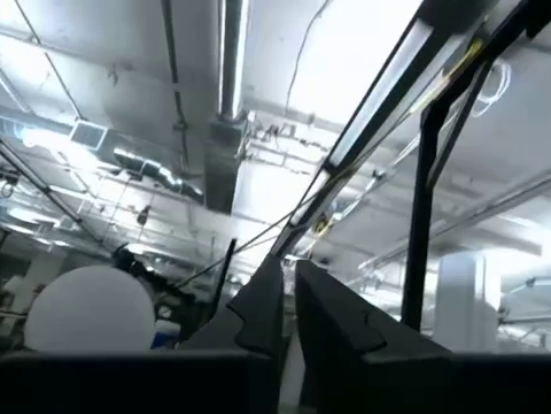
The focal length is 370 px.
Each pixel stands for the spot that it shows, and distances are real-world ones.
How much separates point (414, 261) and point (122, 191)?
330.9cm

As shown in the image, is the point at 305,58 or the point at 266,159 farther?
the point at 266,159

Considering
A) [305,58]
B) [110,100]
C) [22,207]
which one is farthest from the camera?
[22,207]

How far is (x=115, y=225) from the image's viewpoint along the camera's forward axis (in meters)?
4.158

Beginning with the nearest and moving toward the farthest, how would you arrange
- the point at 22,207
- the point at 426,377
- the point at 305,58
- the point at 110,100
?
the point at 426,377 < the point at 305,58 < the point at 110,100 < the point at 22,207

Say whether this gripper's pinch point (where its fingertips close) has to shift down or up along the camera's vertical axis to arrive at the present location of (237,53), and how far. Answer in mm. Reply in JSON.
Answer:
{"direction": "up", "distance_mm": 804}

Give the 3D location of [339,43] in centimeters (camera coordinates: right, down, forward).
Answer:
(29.4, -76.2, 175.0)

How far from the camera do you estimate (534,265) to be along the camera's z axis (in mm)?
2967

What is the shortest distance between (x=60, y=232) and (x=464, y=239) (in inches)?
162.79

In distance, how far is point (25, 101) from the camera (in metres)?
2.705

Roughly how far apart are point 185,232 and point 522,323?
338.9 centimetres

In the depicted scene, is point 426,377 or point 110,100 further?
point 110,100

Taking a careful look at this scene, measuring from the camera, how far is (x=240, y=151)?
8.652 ft

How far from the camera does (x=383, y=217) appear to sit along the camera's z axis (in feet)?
9.650

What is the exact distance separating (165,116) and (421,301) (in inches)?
86.16

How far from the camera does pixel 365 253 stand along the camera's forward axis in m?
3.511

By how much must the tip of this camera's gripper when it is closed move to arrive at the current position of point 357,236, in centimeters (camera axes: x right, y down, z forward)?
(70.4, 23.5, 316.5)

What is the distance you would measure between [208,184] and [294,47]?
159.6cm

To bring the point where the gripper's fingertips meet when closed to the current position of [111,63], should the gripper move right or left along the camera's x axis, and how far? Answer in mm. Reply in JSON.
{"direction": "left", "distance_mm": 993}

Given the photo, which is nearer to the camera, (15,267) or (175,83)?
(175,83)

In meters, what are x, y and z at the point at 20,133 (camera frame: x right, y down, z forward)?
(-2.198, -0.628, 3.064)

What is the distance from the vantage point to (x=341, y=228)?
322.6cm

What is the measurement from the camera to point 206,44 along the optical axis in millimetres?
1928

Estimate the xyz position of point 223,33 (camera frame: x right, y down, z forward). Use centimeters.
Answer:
(-25.6, -84.1, 179.9)

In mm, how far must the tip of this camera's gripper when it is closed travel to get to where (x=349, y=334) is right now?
47

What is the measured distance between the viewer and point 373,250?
11.177 ft

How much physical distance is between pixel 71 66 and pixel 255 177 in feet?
4.749
